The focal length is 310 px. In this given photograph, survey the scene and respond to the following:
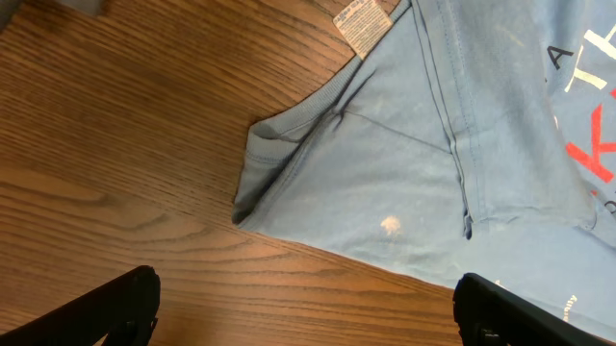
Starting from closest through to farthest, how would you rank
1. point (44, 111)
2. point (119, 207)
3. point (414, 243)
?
point (44, 111), point (119, 207), point (414, 243)

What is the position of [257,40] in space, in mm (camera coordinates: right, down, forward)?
(-30, -77, 181)

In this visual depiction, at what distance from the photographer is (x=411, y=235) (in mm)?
239

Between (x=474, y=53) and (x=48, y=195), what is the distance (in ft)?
0.941

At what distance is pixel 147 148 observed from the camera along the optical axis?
198 millimetres

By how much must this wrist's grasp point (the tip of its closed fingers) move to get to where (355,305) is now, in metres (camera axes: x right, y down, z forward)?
(0.040, 0.078, 0.170)

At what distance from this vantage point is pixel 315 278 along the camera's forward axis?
0.250 meters

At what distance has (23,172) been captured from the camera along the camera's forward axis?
0.642ft

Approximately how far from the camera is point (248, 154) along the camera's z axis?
0.204 meters

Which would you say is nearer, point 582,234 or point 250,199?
point 250,199

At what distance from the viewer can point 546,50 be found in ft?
0.646

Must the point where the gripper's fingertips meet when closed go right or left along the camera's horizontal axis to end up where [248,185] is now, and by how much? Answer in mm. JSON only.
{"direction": "left", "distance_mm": 40}

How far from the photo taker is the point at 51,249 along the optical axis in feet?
0.713

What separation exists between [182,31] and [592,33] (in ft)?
0.826

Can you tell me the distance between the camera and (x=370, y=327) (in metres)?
0.277

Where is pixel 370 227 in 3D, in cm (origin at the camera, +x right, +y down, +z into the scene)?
(4.5, 4.0, 23.2)

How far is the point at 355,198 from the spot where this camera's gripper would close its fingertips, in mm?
132

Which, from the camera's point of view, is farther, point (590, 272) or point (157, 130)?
point (590, 272)

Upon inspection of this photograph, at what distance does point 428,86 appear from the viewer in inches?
7.76

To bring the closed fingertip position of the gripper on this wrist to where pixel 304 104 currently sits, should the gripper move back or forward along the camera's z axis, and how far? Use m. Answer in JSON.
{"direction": "forward", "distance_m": 0.101}

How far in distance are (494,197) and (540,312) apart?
188 millimetres

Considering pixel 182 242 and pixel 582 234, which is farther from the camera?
pixel 582 234

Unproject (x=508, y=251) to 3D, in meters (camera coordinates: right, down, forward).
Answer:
(0.166, 0.065, 0.258)

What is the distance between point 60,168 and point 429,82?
241 millimetres

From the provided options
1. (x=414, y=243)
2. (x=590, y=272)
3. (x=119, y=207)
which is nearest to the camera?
(x=119, y=207)

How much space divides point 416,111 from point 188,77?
0.143 m

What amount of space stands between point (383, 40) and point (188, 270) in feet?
0.690
